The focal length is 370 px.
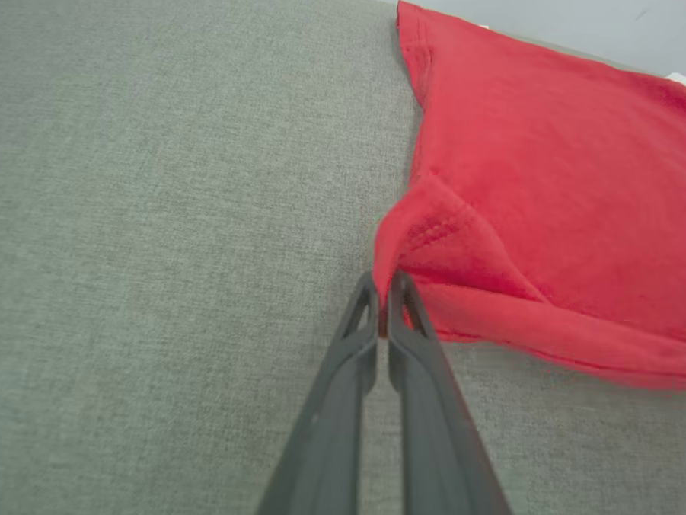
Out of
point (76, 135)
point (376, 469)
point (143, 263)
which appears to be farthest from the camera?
point (76, 135)

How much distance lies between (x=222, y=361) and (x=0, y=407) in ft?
0.225

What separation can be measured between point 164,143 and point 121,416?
113 millimetres

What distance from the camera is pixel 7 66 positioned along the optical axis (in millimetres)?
195

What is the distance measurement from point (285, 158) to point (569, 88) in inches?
7.85

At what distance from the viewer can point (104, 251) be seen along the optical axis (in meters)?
0.147

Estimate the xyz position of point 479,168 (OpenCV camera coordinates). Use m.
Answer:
(0.067, -0.044, 0.178)

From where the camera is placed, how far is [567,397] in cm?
13.5

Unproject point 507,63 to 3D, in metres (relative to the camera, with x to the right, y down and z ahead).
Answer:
(0.111, -0.131, 0.237)

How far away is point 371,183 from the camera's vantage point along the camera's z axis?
0.560 ft

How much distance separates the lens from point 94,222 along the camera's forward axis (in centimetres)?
15.2

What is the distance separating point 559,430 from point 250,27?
10.39 inches

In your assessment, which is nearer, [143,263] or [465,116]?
[143,263]

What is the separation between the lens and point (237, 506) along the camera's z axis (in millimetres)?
117

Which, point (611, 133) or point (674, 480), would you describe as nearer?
point (674, 480)

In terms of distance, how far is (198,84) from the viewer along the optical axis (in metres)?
0.194

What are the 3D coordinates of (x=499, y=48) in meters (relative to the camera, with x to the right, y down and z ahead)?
(0.110, -0.148, 0.247)

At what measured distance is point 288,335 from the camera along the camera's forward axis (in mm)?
137

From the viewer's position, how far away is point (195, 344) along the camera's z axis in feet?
0.440

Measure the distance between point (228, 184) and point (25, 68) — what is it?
13.5 centimetres

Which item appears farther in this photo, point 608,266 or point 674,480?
point 608,266

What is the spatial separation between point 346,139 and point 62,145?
0.126 meters

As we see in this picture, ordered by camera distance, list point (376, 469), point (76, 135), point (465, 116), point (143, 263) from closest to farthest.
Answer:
1. point (376, 469)
2. point (143, 263)
3. point (76, 135)
4. point (465, 116)
